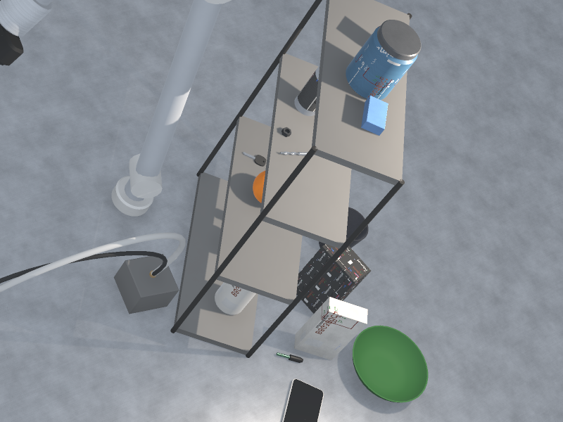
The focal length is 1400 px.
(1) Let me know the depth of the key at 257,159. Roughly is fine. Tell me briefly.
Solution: 2.9 m or so.
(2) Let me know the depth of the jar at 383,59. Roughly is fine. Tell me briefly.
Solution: 2.4 m or so.
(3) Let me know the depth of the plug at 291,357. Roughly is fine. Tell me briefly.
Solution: 2.9 m or so.
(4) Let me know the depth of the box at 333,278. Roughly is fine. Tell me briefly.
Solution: 2.9 m or so.
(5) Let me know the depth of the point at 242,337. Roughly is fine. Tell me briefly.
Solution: 2.9 m or so.
